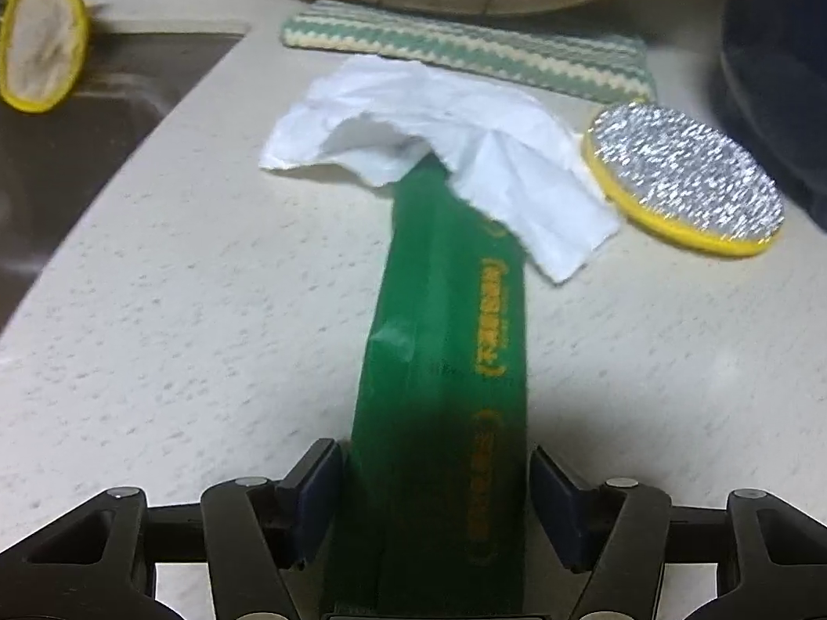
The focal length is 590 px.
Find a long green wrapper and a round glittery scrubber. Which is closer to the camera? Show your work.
Long green wrapper: pixel (443, 378), depth ≈ 17.0 cm
Round glittery scrubber: pixel (683, 175), depth ≈ 25.2 cm
Compare the depths: 17.0 < 25.2
Closer: long green wrapper
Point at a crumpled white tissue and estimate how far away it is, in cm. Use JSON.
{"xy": [448, 151], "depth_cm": 24.4}
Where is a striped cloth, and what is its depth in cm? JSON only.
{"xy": [470, 46], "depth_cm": 31.4}
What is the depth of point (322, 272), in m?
0.217
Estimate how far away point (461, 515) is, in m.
0.143
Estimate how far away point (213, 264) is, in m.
0.215
